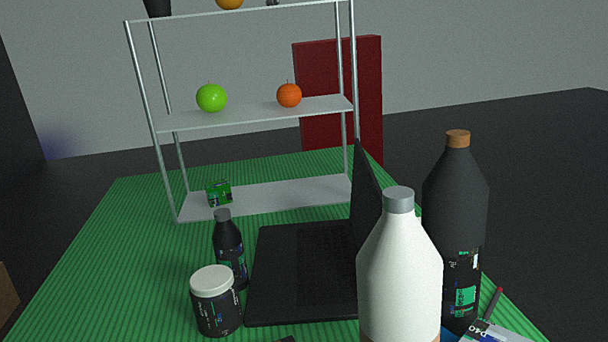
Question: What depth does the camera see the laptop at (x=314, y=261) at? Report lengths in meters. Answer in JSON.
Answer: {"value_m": 0.81}

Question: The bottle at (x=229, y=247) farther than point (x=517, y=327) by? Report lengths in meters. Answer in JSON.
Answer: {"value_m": 0.10}

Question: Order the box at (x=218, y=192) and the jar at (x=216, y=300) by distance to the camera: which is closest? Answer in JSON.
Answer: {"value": "jar"}

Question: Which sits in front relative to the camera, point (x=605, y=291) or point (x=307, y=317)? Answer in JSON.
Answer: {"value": "point (x=307, y=317)"}

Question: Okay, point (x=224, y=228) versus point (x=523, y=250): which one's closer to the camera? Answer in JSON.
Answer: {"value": "point (x=224, y=228)"}

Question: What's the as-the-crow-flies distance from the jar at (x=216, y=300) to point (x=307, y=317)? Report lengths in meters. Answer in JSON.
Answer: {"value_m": 0.15}

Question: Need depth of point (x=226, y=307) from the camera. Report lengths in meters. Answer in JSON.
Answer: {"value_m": 0.64}

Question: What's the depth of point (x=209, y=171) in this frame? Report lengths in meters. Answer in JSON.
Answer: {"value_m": 1.38}

